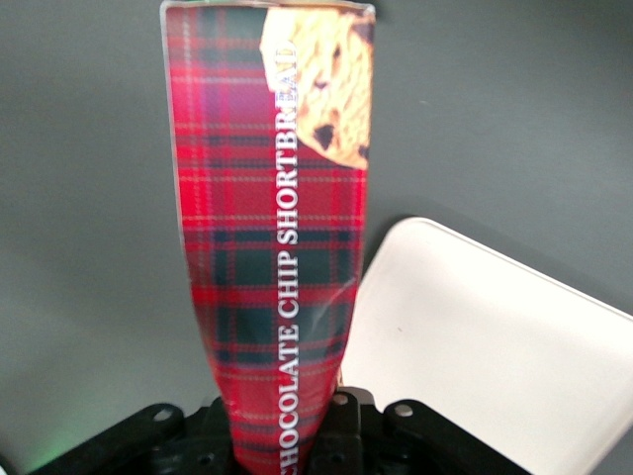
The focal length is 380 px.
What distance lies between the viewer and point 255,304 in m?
0.080

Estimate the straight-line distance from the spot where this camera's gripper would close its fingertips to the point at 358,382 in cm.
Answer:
30.3

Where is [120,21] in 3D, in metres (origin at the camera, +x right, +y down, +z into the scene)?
(-0.175, -0.195, 0.335)

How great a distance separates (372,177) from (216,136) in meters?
0.312

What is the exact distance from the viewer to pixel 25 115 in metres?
0.360

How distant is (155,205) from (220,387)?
13.30 inches

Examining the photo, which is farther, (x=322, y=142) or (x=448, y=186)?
(x=448, y=186)

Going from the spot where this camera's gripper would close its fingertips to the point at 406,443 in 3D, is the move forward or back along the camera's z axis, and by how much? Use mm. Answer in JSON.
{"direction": "back", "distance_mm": 64}

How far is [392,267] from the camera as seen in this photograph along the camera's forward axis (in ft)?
1.305

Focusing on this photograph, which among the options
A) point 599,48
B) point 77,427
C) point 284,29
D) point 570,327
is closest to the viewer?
point 284,29

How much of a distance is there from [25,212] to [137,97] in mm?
171

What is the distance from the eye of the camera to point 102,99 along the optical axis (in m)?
0.355

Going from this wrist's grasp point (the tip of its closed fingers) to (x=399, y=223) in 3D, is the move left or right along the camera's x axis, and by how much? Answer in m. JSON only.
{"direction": "right", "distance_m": 0.092}

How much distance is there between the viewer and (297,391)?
0.085 meters

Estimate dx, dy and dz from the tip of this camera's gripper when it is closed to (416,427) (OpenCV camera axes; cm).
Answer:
(3.8, -0.4, -6.3)

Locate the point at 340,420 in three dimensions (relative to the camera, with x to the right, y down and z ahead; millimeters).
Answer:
(6, 48, 103)

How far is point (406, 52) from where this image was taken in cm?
34.1

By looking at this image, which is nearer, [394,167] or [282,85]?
[282,85]

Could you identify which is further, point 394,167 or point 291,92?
point 394,167

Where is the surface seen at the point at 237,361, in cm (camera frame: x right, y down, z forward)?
(-1.8, 2.6, 8.3)

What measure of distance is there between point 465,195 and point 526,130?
8.1cm

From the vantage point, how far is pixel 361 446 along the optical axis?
0.297 feet

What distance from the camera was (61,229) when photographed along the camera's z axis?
15.47 inches

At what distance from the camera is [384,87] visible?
350 mm

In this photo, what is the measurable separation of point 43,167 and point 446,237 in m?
0.406

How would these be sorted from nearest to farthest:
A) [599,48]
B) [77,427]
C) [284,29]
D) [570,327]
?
[284,29] → [599,48] → [570,327] → [77,427]

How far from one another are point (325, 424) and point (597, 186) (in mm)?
399
